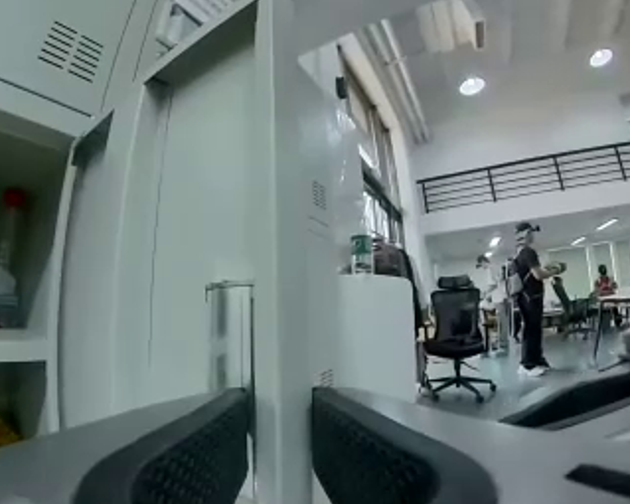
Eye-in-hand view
Question: Tell which is farther away: point (81,151) or point (111,192).
Answer: point (81,151)

Question: Need depth of point (417,48) from the camera. Give it in centimeters. Round it.
Answer: 439

Question: Between point (277,404) and point (508,99), which is further from where the shot was taken?
Answer: point (508,99)

Question: Give the 3D distance separating point (277,404) and point (81,151). Give it in centimeters. Round it.
Answer: 29

Question: Pick the nearer of point (269,467) and point (465,303).
Answer: point (269,467)

Question: Work out how far point (111,192) is from point (269,467). Give it in centimeters. Round it.
Answer: 18

Question: What distance is there between point (508,99) and point (465,303) in centimeters? Round it.
Answer: 480

